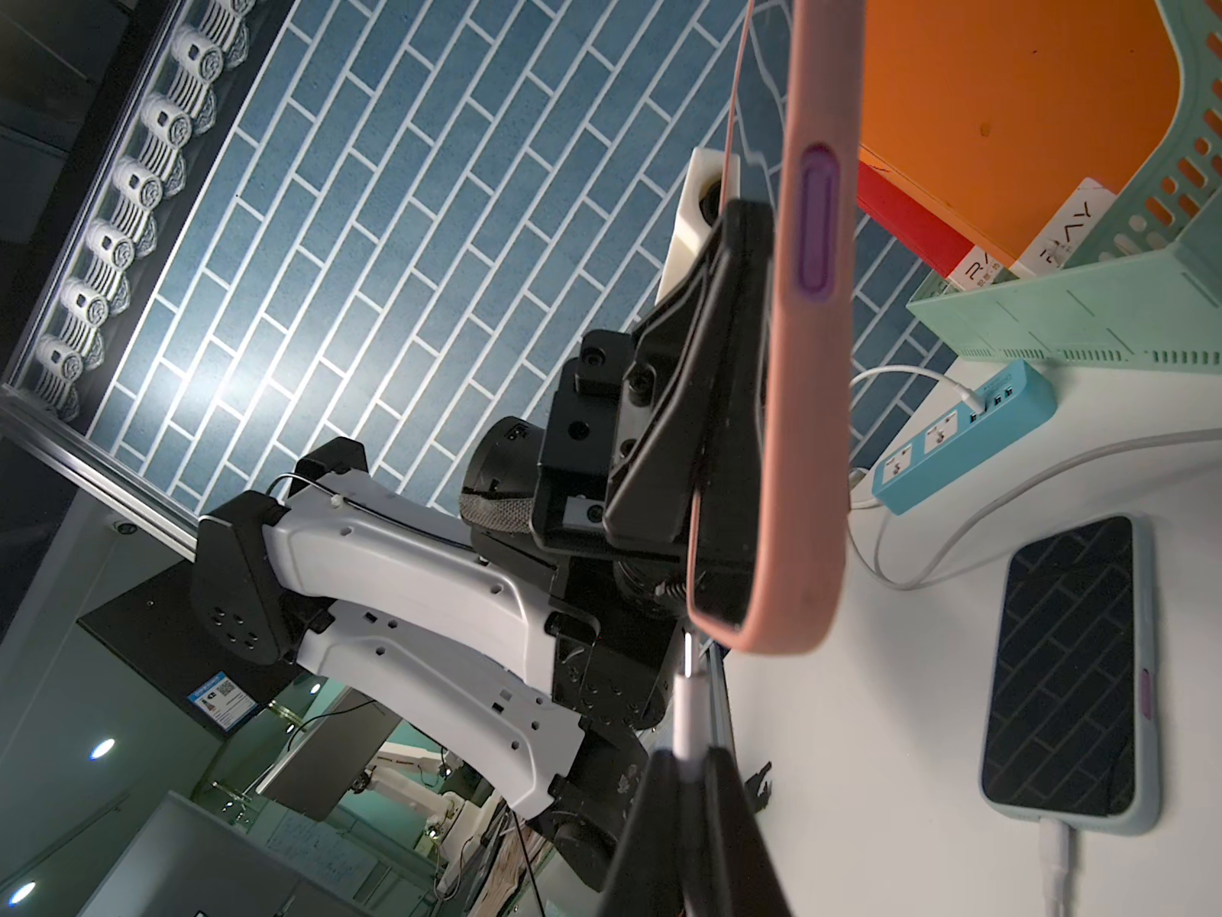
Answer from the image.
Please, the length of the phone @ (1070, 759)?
approx. 14.4 centimetres
